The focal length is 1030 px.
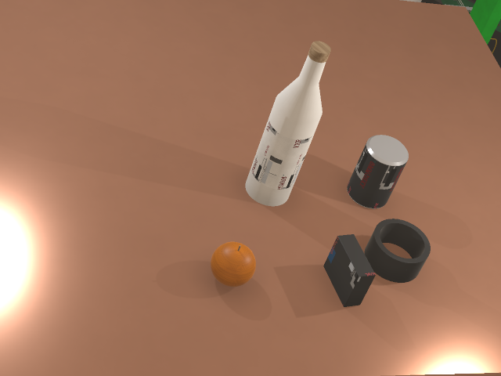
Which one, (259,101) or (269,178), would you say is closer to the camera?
(269,178)

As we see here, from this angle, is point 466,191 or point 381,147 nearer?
point 381,147

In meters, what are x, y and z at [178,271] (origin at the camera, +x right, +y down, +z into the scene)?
(-0.108, 0.125, 1.540)

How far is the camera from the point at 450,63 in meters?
2.14

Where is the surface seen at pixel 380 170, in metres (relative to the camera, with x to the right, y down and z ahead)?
(0.213, -0.029, 1.689)

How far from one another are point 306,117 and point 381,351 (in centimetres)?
37.0

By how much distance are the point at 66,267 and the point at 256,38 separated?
0.73 meters

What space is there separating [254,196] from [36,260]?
38.6cm

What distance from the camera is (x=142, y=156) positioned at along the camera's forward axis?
1699 mm

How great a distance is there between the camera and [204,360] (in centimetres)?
143.6

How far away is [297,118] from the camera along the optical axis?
61.65 inches

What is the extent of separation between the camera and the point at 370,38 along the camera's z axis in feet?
6.99

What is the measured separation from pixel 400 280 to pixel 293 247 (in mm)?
179

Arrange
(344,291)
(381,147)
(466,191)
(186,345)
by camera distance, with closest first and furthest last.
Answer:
1. (186,345)
2. (344,291)
3. (381,147)
4. (466,191)

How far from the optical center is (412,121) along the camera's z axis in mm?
1963

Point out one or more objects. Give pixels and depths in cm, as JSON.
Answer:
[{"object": "can", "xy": [377, 171], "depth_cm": 169.2}, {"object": "box", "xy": [349, 270], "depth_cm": 155.1}]

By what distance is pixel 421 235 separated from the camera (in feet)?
5.46

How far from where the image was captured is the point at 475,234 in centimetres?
177.5
